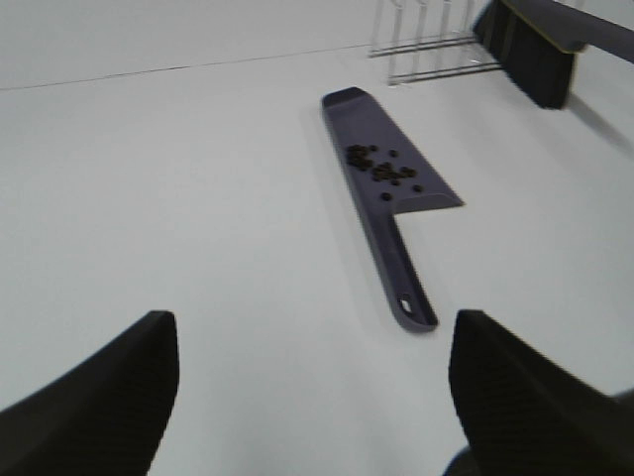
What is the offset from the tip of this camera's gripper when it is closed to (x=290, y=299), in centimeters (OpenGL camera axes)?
(-2.1, -4.0, -30.0)

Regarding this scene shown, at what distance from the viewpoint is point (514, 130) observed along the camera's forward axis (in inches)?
23.28

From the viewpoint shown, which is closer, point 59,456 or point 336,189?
point 59,456

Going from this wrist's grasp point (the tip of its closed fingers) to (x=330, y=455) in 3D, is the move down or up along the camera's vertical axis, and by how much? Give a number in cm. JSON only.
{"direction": "down", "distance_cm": 13.1}

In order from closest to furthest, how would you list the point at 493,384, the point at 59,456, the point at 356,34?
the point at 59,456 → the point at 493,384 → the point at 356,34

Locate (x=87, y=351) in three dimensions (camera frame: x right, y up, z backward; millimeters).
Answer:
(-177, -105, -384)

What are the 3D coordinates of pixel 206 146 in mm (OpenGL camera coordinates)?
(-123, 79, -553)

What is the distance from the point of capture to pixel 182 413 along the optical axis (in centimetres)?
35.4

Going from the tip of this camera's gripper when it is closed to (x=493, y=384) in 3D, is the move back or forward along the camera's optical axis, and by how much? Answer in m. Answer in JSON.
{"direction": "back", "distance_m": 0.023}

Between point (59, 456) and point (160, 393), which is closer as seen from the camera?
point (59, 456)

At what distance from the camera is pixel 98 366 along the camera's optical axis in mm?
89

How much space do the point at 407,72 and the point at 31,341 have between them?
1.754 ft

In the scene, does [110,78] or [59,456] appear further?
[110,78]

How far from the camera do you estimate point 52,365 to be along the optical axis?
0.376 metres

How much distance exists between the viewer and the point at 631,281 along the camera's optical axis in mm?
445

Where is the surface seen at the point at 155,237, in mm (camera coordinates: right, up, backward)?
(-151, -20, -462)

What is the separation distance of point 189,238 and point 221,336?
0.110m

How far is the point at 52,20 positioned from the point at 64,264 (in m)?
0.466

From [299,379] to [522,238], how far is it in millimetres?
258

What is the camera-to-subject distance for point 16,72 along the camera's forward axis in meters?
0.634

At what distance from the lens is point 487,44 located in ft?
2.344

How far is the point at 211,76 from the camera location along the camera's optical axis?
2.115 ft

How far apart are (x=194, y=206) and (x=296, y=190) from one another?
0.344 feet

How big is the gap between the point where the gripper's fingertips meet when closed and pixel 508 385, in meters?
0.046

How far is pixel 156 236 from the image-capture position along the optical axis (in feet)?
1.520

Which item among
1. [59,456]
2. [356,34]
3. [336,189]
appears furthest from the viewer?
[356,34]

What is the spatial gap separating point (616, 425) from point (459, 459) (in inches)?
11.66
